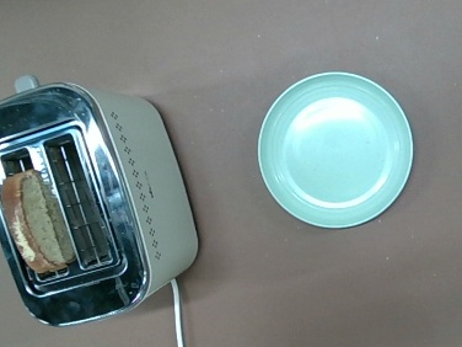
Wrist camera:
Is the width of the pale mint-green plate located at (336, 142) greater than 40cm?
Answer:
nope
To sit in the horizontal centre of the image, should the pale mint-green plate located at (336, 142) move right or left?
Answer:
left
